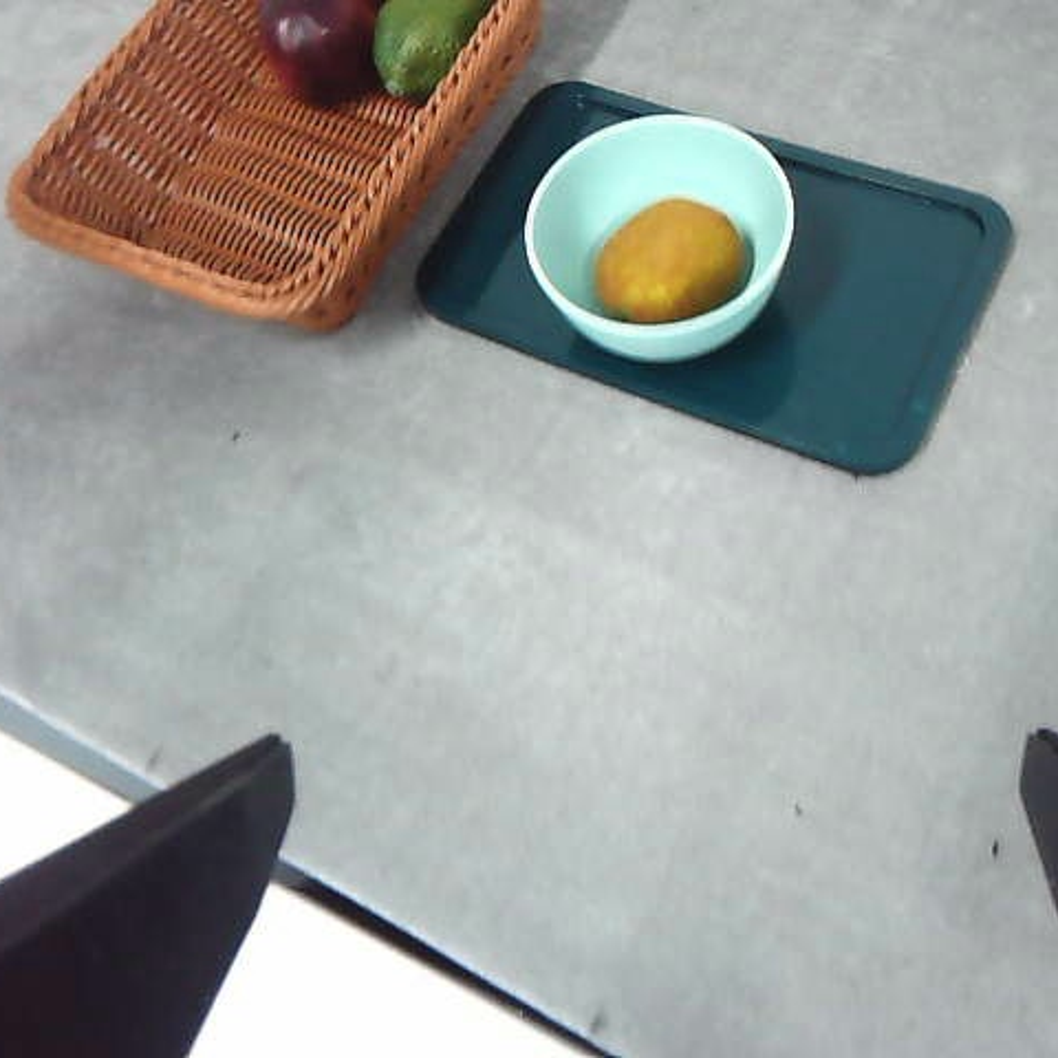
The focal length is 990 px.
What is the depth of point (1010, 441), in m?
0.44
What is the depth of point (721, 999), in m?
0.37
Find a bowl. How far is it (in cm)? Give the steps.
Pixel: (635, 164)
Edges: (617, 352), (695, 117)
Apparent size = √((695 - 617)² + (352 - 117)²) = 248 px
Real size ≈ 11.9 cm
Distance = focal length × real size / apparent size = 990 × 11.9 / 248 = 47.5 cm
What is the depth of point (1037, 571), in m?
0.42
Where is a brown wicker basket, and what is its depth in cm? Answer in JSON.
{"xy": [181, 175], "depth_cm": 54.6}
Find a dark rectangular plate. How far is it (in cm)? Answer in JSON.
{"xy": [838, 375], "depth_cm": 46.2}
